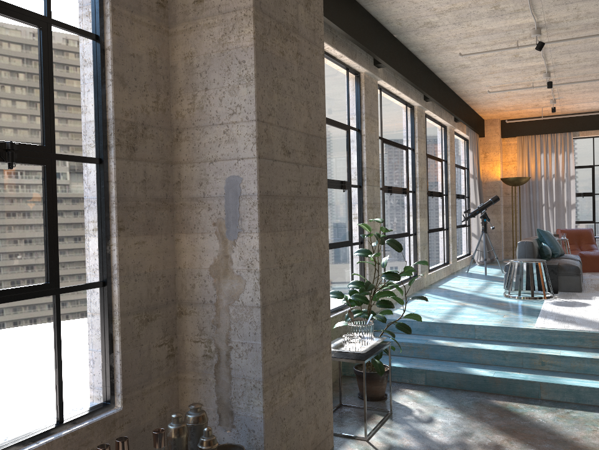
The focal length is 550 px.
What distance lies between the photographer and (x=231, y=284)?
3032 mm

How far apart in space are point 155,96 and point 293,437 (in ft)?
6.98

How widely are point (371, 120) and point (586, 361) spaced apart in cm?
327

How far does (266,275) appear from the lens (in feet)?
9.86

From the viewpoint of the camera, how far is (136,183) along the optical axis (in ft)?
9.61

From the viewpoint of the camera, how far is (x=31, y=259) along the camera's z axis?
2447 mm

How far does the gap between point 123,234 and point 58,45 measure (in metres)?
0.96

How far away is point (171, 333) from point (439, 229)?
716 centimetres

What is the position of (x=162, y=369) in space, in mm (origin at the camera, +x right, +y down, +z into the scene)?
(-770, 810, 3093)

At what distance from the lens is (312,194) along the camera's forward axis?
11.6 feet

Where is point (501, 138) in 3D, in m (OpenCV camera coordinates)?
(4.70, -2.00, 12.78)

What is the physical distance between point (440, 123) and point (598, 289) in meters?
3.72

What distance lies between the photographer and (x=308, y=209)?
3478mm

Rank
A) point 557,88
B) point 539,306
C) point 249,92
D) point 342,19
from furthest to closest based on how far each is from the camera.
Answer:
point 557,88 > point 539,306 > point 342,19 > point 249,92

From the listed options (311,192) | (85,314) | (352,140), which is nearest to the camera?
(85,314)

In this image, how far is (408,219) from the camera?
308 inches

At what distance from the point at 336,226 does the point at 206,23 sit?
284 centimetres

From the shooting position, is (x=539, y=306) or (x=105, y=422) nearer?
(x=105, y=422)

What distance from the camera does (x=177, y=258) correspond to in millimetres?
3203

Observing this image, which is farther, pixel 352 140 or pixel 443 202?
pixel 443 202

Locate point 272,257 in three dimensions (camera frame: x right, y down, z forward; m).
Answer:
(-0.15, 0.18, 3.07)

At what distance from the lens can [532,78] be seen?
8714 millimetres

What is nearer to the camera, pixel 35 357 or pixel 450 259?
pixel 35 357
